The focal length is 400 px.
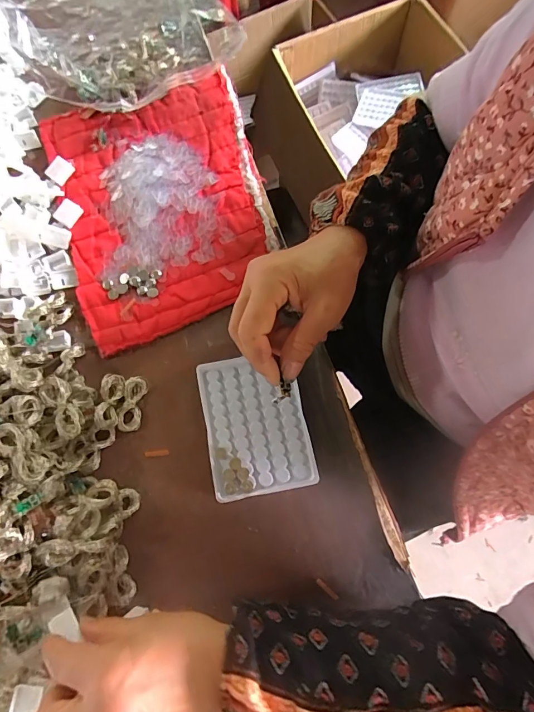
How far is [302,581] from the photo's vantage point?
1.144 ft

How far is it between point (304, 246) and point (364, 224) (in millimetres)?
49

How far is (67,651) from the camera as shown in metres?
0.25

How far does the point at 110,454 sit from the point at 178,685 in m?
0.20

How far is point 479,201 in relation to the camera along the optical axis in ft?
0.83

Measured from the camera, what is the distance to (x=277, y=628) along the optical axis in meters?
0.26

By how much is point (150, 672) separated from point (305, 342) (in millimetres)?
223

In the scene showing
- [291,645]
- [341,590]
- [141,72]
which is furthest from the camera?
[141,72]

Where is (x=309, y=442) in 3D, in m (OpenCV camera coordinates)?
(0.040, 0.081, 0.378)

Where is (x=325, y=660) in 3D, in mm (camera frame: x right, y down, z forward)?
(35, 185, 246)

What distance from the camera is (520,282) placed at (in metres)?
0.26

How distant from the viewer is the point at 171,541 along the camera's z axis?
360 mm

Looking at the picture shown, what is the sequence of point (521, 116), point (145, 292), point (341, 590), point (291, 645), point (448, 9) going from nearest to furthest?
point (521, 116) < point (291, 645) < point (341, 590) < point (145, 292) < point (448, 9)

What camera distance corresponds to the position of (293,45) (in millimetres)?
789

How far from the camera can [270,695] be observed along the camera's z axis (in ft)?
0.77

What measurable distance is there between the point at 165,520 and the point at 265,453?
0.353 feet

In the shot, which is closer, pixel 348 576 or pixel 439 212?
pixel 439 212

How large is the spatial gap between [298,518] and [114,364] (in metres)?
0.23

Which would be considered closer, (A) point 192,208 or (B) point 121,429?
(B) point 121,429

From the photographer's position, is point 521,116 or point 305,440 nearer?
point 521,116

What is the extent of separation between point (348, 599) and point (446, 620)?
100 mm

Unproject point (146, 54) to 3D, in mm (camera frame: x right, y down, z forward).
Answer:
(-142, -357, 478)

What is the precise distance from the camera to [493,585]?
3.102 ft
